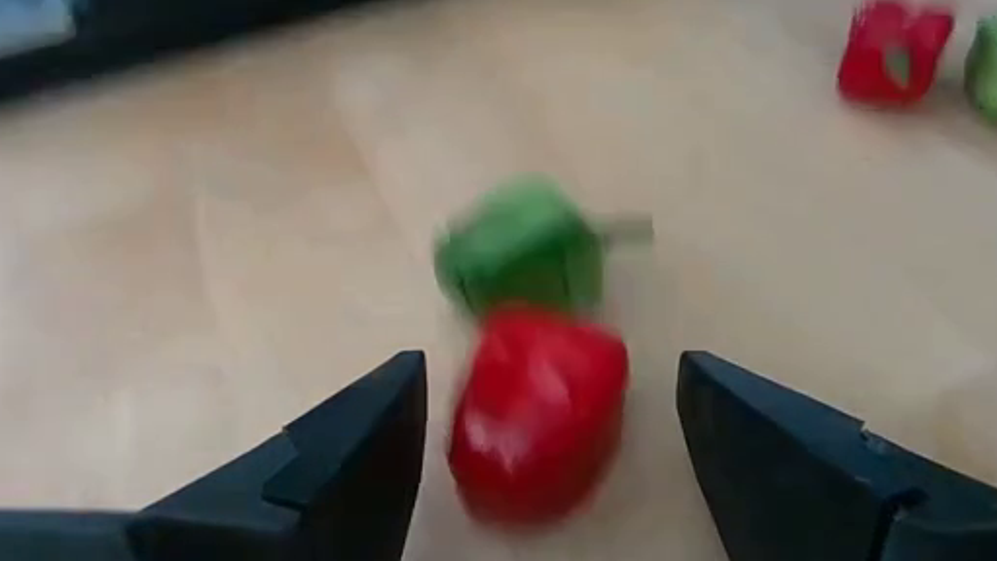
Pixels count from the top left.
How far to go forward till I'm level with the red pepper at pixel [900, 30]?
Approximately 8.0 centimeters.

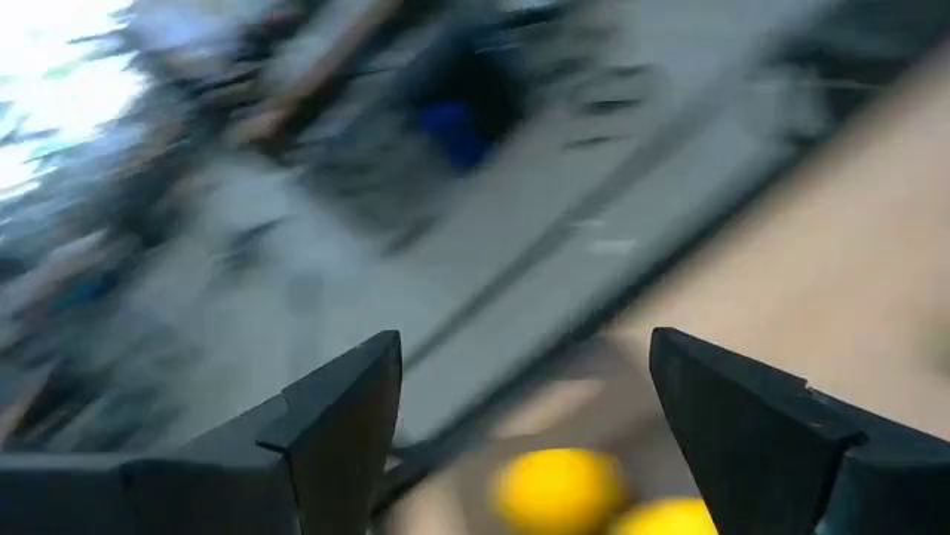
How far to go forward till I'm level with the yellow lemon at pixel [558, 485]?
Approximately 11.7 centimeters.

